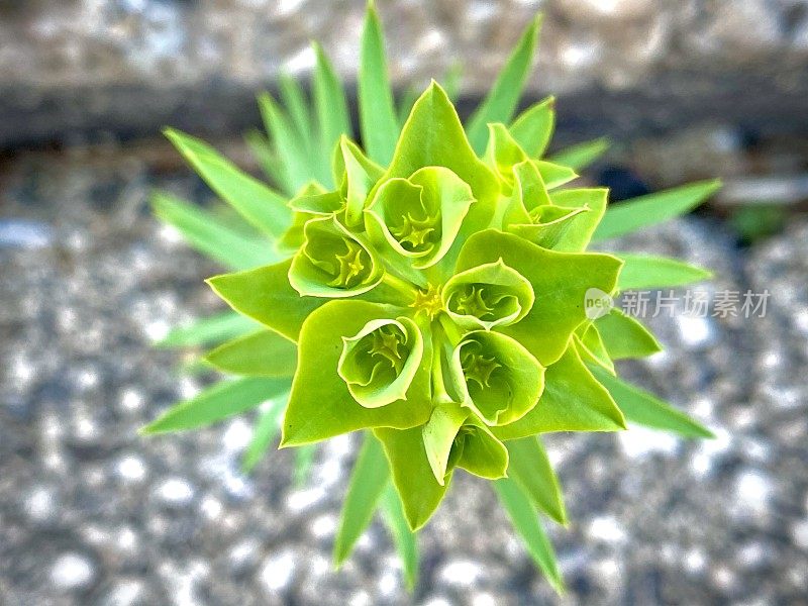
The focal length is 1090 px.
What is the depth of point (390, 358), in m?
0.129
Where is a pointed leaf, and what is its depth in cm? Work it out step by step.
Location: (547, 286)
Edges: (477, 233), (586, 318)
Size in pixels = sqrt((586 - 477)**2 + (318 - 233)**2) = 138 px
Actual size ~ 1.6 cm
Depth = focal length * actual size / size in pixels = 1090 * 1.6 / 138 = 12.6 cm
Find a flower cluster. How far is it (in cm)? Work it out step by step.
Location: (423, 295)
Edges: (169, 137), (702, 436)
Size in pixels = sqrt((702 - 169)**2 + (436 - 137)**2) = 611 px
Actual size ~ 7.3 cm
Depth = focal length * actual size / size in pixels = 1090 * 7.3 / 611 = 13.0 cm
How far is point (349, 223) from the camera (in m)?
0.128
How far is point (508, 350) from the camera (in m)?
0.122
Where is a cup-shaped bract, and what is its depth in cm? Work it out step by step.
Location: (419, 214)
Edges: (375, 240), (468, 185)
Size in pixels = sqrt((468 - 375)**2 + (240 - 185)**2) = 108 px
Actual size ~ 1.3 cm
Depth = focal length * actual size / size in pixels = 1090 * 1.3 / 108 = 13.1 cm
